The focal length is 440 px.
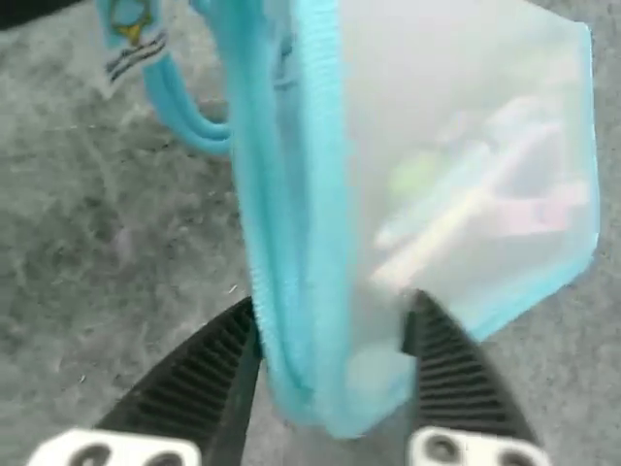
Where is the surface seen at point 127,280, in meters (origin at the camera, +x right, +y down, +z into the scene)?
(-0.076, 0.018, 0.172)

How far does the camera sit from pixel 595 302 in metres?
0.245

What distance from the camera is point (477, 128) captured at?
21.1cm

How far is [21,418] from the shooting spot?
0.523ft

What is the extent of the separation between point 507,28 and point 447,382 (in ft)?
0.654

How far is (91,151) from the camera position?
0.170 m

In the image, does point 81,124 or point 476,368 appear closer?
point 476,368

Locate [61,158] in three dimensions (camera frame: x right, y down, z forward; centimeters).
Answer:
(-9.8, -2.8, 16.7)

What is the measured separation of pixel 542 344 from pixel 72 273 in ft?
0.741

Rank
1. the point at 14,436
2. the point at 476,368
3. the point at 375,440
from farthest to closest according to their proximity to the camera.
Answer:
the point at 375,440 > the point at 14,436 > the point at 476,368

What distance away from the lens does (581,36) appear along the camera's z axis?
0.242 metres

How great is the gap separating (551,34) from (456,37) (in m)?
0.063

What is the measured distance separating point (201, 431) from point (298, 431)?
0.395 ft

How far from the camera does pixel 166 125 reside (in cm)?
17.8

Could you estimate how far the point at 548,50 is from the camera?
9.06 inches

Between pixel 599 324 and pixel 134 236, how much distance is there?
0.804 feet

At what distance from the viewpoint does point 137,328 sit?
0.172 m

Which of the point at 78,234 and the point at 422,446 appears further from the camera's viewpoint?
the point at 78,234

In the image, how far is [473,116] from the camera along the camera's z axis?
8.31 inches

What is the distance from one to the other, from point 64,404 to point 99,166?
0.297 ft

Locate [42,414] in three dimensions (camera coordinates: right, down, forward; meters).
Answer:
(-0.103, 0.067, 0.161)

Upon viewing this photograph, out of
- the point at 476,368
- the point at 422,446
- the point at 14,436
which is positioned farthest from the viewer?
the point at 14,436

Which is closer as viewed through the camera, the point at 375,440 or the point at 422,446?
the point at 422,446
